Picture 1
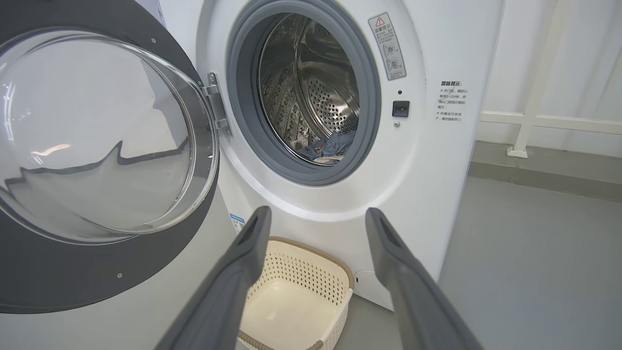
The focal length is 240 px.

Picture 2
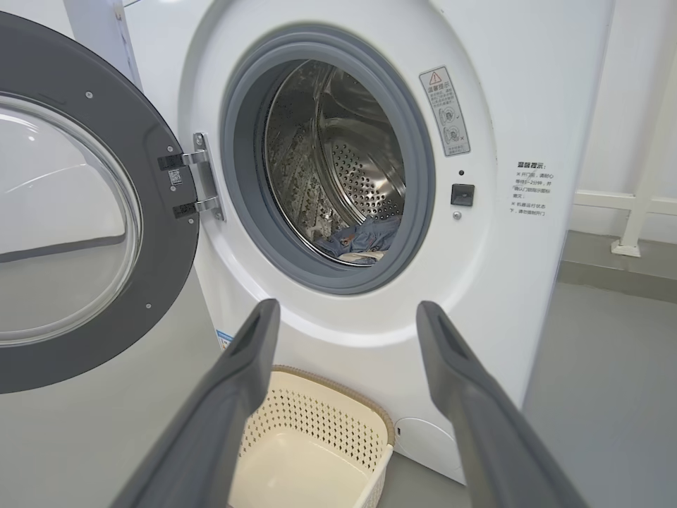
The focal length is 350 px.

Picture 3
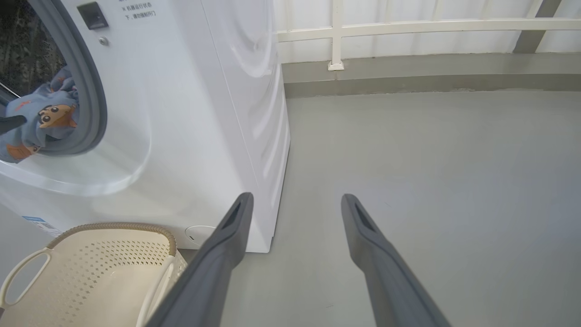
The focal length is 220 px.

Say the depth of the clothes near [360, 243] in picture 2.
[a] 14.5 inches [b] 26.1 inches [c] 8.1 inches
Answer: b
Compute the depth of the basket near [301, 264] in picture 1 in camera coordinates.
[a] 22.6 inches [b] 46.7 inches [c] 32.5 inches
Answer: a
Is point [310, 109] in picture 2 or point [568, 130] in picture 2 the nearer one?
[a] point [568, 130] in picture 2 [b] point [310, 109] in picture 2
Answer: a
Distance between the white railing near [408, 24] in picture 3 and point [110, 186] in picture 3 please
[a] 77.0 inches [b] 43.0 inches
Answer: b
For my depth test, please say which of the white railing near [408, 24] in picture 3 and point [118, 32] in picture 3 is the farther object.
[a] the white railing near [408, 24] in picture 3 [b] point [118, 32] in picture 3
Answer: a
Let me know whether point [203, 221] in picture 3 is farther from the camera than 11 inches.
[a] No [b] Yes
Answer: b
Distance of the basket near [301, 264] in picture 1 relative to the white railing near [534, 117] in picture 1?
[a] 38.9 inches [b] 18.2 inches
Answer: a
